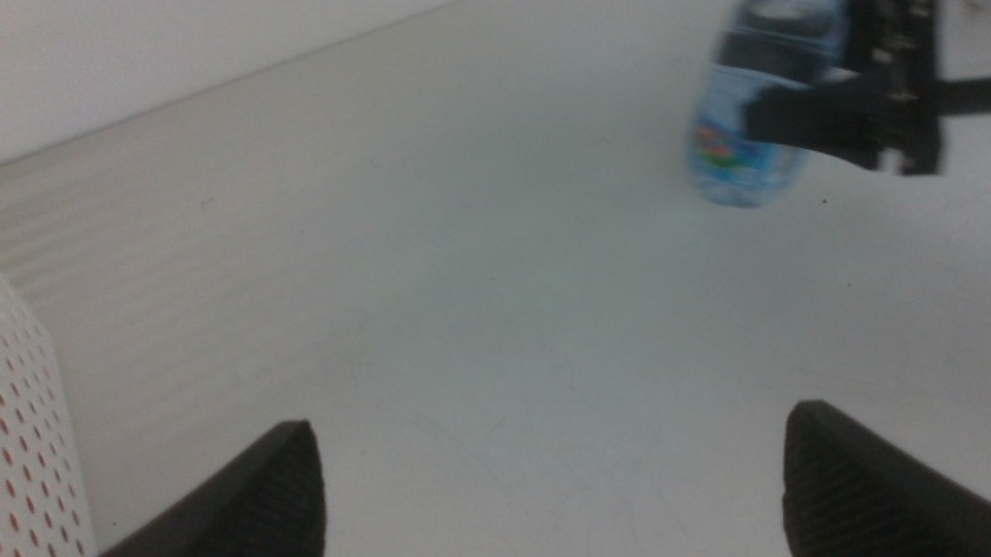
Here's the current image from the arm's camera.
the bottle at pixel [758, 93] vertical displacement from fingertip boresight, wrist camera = up by 0.7 inches
